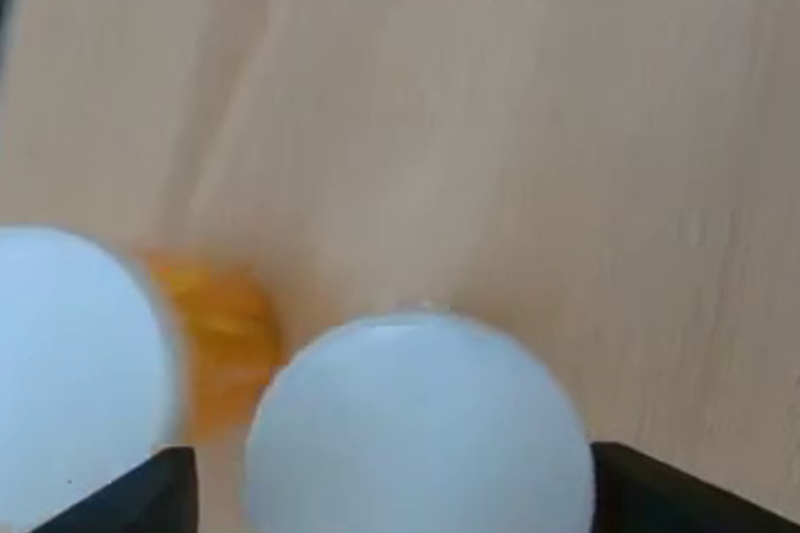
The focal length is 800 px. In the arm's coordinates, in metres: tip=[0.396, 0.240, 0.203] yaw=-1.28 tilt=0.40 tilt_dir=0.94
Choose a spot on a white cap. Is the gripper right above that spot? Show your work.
White cap: pixel (416, 462)
Spot straight below the gripper: (390, 485)
Offset right in the picture ≈ 0.006 m
Offset up in the picture ≈ 0.007 m
Picture right, in the arm's axes = (cos(yaw), sin(yaw)) = (cos(-1.28), sin(-1.28)) = (0.287, -0.958)
Picture up, in the arm's axes = (-sin(yaw), cos(yaw)) = (0.958, 0.287)
Move = offset right × picture right + offset up × picture up = 0.006 × (0.287, -0.958) + 0.007 × (0.958, 0.287) = (0.008, -0.004) m
Goal = tip + move = (0.396, 0.240) + (0.008, -0.004) = (0.404, 0.236) m
Length of the move = √(0.008² + (-0.004)²) = 0.009 m
Lined up (within 0.02 m)? 0.009 < 0.02, so yes
